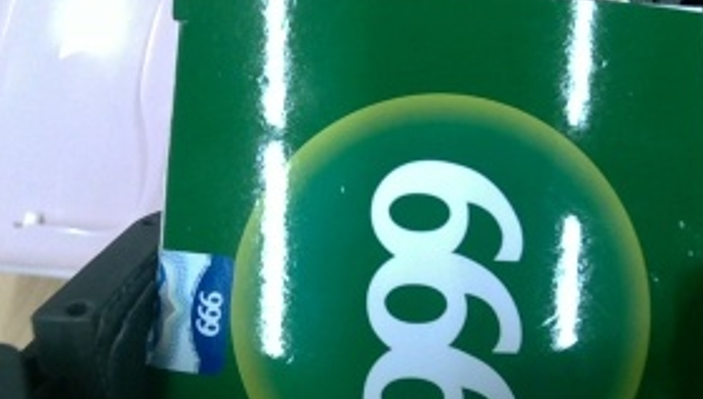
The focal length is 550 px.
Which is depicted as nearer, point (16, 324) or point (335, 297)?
point (335, 297)

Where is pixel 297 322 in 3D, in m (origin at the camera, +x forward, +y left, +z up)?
(0.073, 0.007, -0.016)

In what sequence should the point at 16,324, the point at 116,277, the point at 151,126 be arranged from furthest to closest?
1. the point at 16,324
2. the point at 151,126
3. the point at 116,277

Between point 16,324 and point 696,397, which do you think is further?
point 16,324

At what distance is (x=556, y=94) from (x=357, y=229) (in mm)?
33

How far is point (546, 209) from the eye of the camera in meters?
0.073

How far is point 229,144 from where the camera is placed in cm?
7.6

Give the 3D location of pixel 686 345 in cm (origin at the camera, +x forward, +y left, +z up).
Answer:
(7.2, -4.5, -2.0)

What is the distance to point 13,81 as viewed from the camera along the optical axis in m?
0.264

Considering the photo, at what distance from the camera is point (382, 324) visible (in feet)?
0.238

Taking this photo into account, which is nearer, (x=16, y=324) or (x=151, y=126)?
(x=151, y=126)

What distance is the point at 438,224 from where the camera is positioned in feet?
0.241

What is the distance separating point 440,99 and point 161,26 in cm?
21.8

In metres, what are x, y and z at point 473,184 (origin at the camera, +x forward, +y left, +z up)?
(0.074, -0.017, 0.002)

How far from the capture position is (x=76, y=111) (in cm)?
25.3

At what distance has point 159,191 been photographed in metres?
0.229

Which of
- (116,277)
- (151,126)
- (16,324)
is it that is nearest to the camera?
(116,277)

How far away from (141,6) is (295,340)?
9.42 inches

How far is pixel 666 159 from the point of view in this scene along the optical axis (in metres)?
0.074

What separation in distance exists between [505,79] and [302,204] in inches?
1.29

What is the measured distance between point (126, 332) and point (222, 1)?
1.83 inches

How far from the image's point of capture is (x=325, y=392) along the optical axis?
0.072 m

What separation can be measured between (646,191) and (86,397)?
0.252ft
